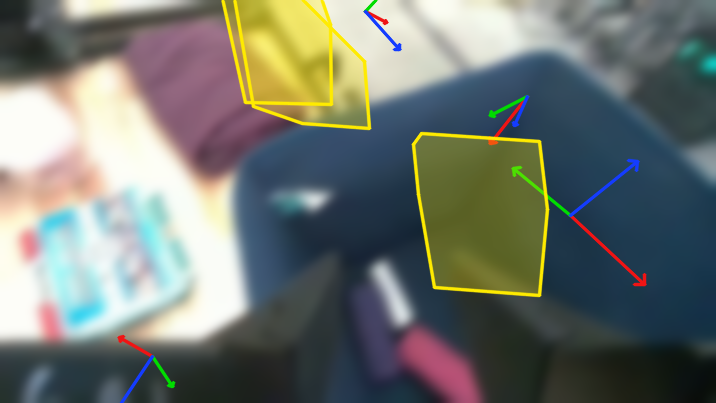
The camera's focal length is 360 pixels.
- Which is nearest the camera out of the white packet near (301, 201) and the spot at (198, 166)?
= white packet near (301, 201)
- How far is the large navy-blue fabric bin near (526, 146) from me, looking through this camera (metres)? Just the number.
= 0.331
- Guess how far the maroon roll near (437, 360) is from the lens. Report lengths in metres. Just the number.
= 0.392
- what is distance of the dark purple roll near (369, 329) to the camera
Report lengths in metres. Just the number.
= 0.402
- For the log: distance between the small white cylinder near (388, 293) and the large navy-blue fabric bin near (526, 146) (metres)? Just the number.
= 0.220
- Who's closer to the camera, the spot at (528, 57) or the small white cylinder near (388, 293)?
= spot at (528, 57)
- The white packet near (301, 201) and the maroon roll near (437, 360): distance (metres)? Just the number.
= 0.238
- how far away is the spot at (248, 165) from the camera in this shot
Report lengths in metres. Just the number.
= 0.244
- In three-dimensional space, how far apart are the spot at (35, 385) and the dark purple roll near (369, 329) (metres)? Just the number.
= 0.388
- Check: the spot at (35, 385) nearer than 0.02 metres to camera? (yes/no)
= no
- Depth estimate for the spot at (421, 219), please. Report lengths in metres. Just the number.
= 0.427
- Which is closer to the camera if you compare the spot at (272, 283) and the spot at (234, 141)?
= spot at (272, 283)
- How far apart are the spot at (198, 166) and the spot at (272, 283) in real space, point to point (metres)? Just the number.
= 0.314
